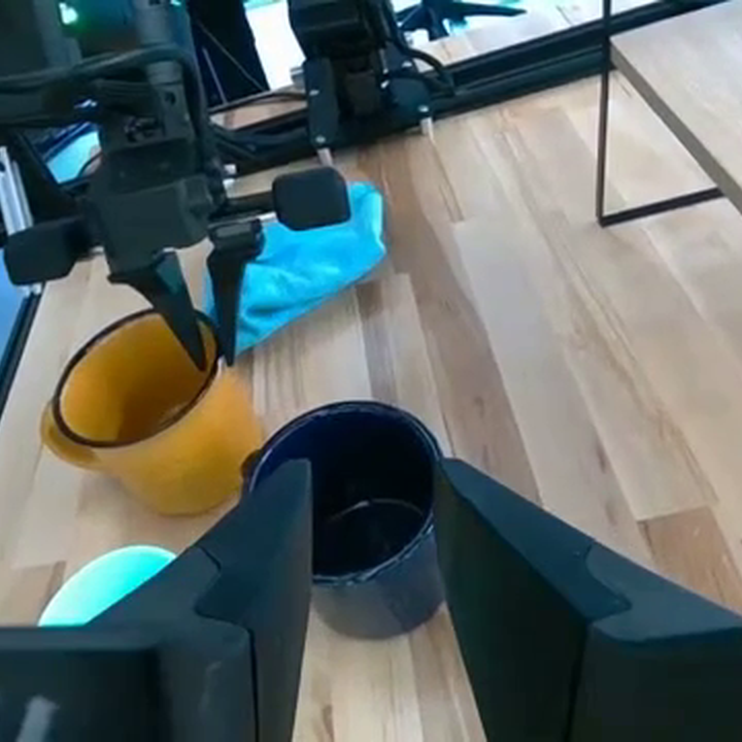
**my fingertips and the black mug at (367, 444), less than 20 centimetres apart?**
no

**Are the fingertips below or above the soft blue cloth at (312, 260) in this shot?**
below

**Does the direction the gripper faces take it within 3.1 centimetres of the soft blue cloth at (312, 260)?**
no

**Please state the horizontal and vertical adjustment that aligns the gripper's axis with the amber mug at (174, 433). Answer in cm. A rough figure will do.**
9 centimetres left / 11 centimetres down

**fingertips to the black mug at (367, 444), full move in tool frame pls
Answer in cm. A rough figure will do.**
2 centimetres right / 11 centimetres down / 23 centimetres forward

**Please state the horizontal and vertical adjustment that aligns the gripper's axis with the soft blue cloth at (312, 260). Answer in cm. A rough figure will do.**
1 centimetre left; 5 centimetres down

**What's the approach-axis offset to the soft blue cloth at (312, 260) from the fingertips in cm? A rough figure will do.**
44 centimetres

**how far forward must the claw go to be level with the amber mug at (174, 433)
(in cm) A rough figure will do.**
25 centimetres

